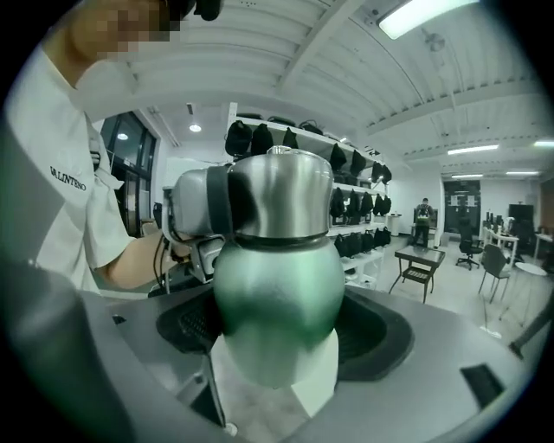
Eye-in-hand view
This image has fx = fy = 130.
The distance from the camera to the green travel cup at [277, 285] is 54 mm.
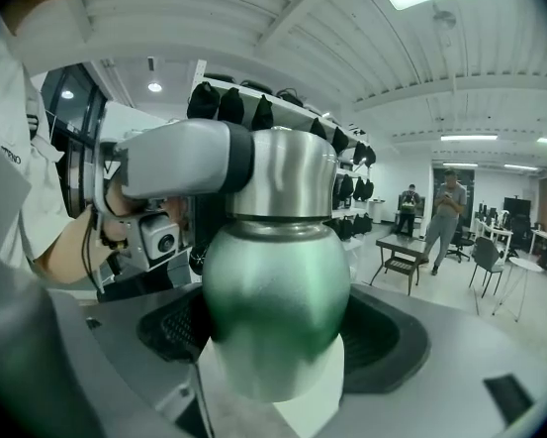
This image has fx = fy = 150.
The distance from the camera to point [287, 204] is 66 mm.
